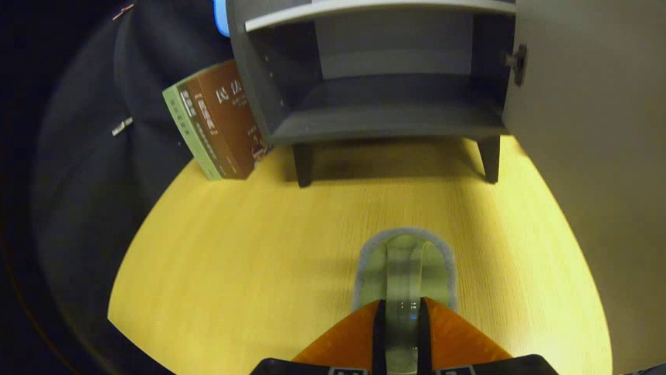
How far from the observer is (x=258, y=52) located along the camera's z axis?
0.302 meters

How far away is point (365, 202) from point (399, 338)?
0.932 feet

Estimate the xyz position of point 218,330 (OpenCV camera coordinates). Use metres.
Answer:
(-0.184, 0.221, 0.281)

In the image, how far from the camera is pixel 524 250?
9.98 inches

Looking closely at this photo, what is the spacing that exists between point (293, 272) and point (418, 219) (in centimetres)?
19.4

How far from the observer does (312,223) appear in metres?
0.379

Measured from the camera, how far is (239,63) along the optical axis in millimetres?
285

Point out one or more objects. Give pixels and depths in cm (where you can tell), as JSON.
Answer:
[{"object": "bench", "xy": [226, 276], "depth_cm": 34.5}, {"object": "clear glass cup", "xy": [403, 276]}, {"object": "open cabinet", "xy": [373, 67], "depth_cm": 54.6}]

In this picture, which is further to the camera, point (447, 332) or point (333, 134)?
point (333, 134)

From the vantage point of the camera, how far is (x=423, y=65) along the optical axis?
1.676 feet

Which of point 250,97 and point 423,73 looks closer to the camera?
point 250,97

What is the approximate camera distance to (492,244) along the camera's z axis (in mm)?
275

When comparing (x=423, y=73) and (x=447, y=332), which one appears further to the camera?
(x=423, y=73)

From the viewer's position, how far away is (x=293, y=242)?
1.188 ft

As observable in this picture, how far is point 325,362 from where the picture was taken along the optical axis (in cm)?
7.6

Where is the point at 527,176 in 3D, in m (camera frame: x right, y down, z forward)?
(0.328, -0.027, 0.341)

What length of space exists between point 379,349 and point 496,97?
0.415m

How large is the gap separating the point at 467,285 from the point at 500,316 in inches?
2.42
